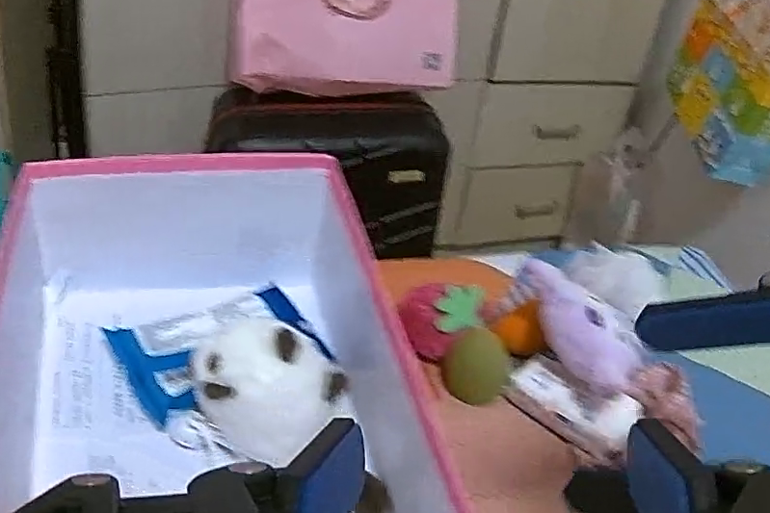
If this photo were flipped vertically, top to bottom, would the white plush toy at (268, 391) be on the left or right side of the purple plush? Answer: Left
Which side should I shove the white plush toy from, left or right, so it slides out of the frame across the closer side edge? Answer: Right
For the longest reach from an image edge to the purple plush, should the arm enter from the left or right edge? Answer: Left
